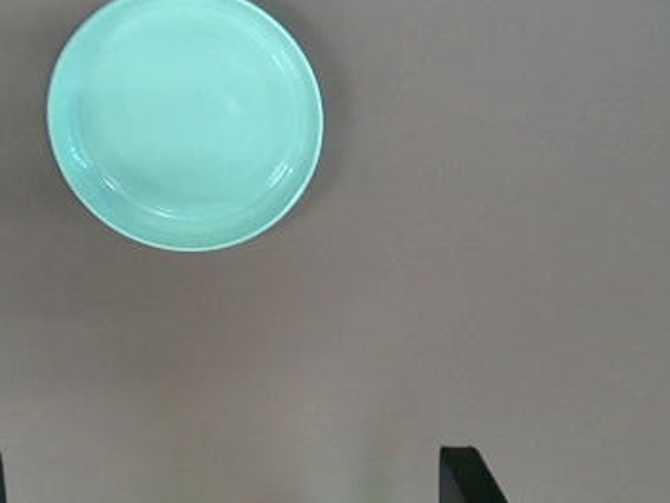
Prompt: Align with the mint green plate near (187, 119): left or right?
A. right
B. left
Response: B

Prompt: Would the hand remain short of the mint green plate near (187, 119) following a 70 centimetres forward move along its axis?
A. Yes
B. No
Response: B

